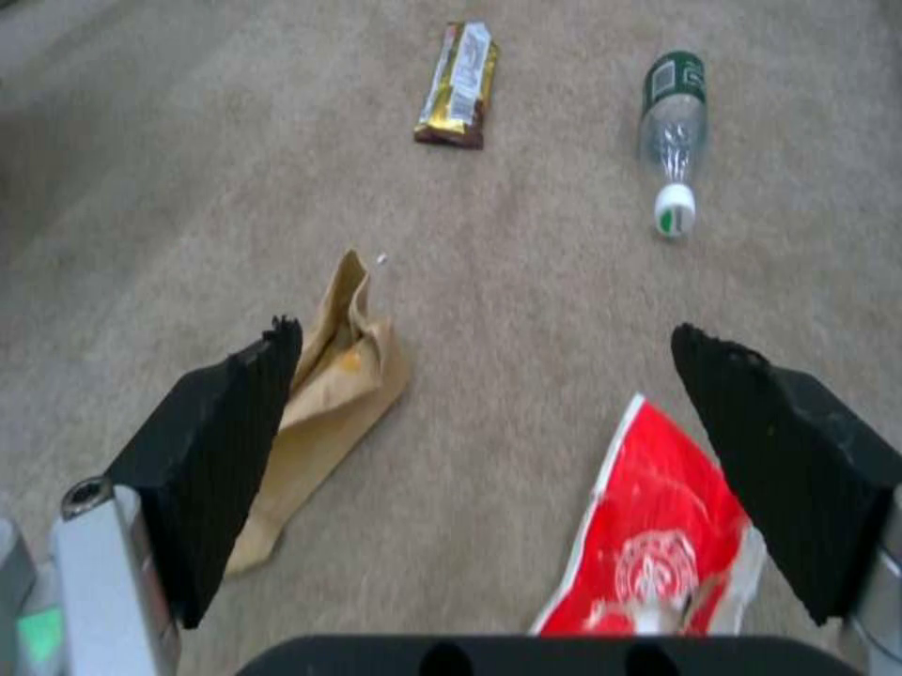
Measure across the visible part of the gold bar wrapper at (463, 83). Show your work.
True size ≈ 6.8 cm
Edge pixels: (432, 78), (491, 89)
Size in pixels = √((491 - 432)² + (89 - 78)²) = 60 px
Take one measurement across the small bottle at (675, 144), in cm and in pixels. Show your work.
True size ≈ 5.8 cm
Edge pixels: (638, 142), (703, 146)
Size in pixels = √((703 - 638)² + (146 - 142)²) = 65 px
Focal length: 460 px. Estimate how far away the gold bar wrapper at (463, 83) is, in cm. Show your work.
Distance = focal length × true size / size in pixels = 460 × 6.8 / 60 = 52.1 cm
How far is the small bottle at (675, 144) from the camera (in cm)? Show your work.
Distance = focal length × true size / size in pixels = 460 × 5.8 / 65 = 41.0 cm
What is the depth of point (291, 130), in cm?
49.6
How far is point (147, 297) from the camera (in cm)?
38.3
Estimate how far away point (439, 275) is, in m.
0.391
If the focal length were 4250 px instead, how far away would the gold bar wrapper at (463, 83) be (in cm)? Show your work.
Distance = focal length × true size / size in pixels = 4250 × 6.8 / 60 = 481.7 cm
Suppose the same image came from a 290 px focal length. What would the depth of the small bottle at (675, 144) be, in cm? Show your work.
Distance = focal length × true size / size in pixels = 290 × 5.8 / 65 = 25.9 cm
